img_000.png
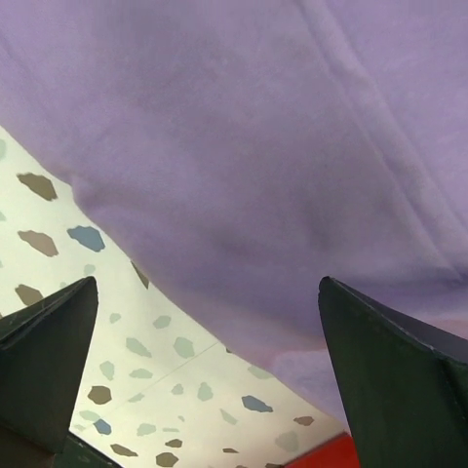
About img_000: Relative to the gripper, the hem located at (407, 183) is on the right.
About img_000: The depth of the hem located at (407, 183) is 148 millimetres.
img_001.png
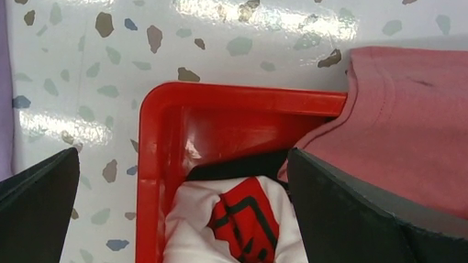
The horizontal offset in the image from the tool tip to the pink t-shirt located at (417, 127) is 134 millimetres to the right.
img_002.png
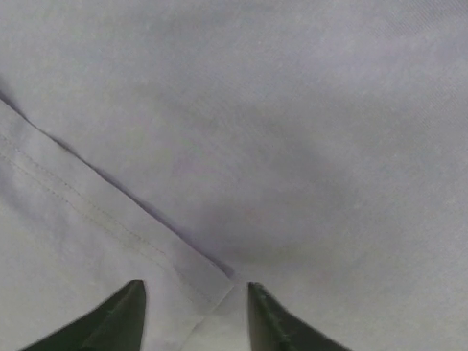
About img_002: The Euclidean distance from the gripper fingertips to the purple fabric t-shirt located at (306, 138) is 73 millimetres.
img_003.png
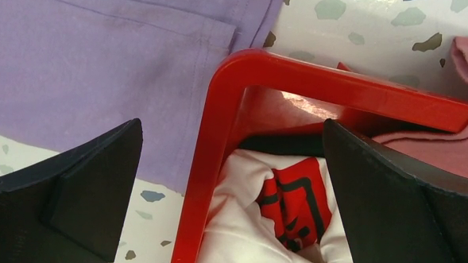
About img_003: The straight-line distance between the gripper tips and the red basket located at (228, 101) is 16 millimetres.
